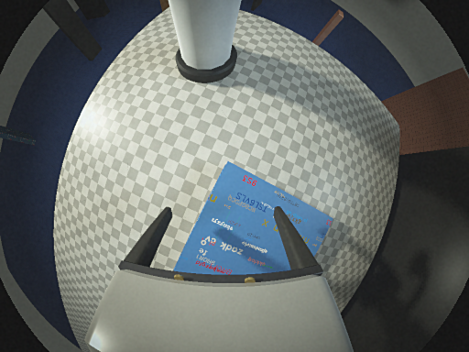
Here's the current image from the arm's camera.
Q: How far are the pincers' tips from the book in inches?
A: 1.8
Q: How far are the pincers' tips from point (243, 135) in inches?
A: 4.4
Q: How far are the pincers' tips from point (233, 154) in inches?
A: 3.5
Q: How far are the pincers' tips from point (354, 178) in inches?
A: 9.7
